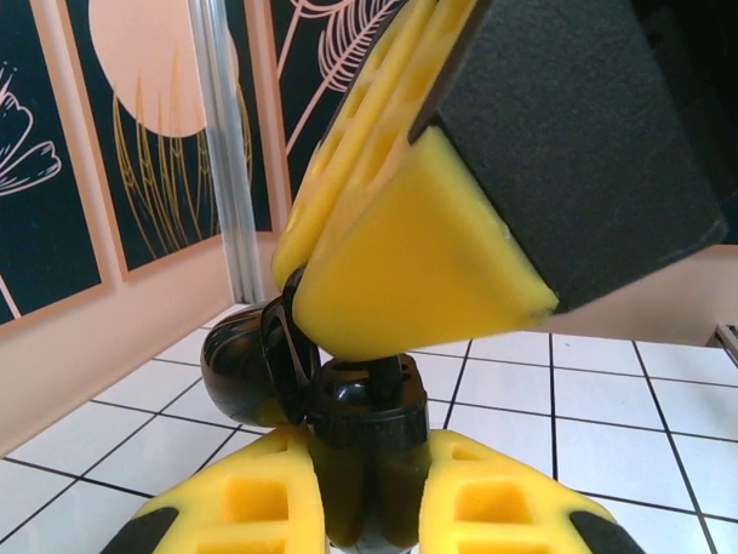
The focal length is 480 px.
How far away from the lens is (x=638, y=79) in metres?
0.063

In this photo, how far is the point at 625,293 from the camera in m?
0.664

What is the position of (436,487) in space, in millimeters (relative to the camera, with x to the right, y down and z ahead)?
(10, 30, 67)

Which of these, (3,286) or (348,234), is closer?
(348,234)

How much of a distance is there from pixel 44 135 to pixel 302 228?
0.561 m

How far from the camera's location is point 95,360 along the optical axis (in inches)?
23.05

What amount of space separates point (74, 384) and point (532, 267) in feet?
2.065

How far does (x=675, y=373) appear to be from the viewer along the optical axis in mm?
531

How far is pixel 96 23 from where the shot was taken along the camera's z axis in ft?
1.857

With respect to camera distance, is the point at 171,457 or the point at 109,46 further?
the point at 109,46

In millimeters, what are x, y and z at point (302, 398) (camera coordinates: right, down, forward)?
(-11, 20, 78)

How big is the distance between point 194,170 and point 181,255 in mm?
134

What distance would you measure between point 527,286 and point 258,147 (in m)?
0.775

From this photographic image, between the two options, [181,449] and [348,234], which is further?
[181,449]

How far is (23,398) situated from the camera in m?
0.502

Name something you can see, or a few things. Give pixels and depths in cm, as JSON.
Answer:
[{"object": "black charging case", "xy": [360, 503], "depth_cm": 7.4}, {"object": "black earbud", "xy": [387, 380], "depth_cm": 8.0}]

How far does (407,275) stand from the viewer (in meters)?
0.069

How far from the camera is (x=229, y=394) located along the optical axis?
7.6 cm
